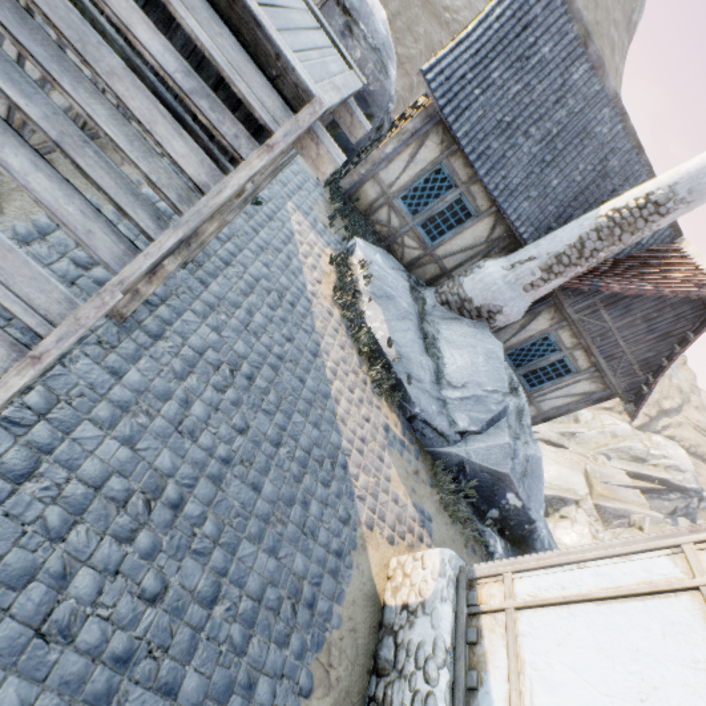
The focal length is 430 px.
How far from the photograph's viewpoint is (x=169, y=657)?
3355mm

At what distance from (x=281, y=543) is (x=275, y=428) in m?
1.43

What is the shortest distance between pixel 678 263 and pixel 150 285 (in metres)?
12.4

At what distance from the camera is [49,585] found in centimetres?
295

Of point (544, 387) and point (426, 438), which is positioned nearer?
point (426, 438)

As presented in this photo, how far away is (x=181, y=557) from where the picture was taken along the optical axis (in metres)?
3.81

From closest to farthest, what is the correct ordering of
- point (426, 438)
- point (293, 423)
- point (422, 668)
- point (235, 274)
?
point (422, 668)
point (293, 423)
point (235, 274)
point (426, 438)

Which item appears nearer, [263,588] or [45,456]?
[45,456]

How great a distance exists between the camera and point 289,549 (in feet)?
15.8

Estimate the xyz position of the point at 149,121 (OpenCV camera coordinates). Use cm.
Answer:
(-114, -129, 235)

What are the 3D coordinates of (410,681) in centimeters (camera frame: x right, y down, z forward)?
(61, 360, 458)

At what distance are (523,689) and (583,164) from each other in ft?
35.9

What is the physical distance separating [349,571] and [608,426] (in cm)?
4090

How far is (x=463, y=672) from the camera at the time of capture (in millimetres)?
4500

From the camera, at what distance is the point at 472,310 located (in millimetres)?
10609

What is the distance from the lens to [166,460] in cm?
413

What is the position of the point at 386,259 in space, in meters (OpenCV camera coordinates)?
(0.80, -2.32, 10.90)

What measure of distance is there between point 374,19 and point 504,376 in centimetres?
1002

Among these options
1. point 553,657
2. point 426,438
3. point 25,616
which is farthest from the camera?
point 426,438

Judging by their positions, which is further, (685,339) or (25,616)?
(685,339)

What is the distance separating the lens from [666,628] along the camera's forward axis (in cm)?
385

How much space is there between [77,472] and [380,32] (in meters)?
13.2

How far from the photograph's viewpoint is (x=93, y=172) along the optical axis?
2204 mm
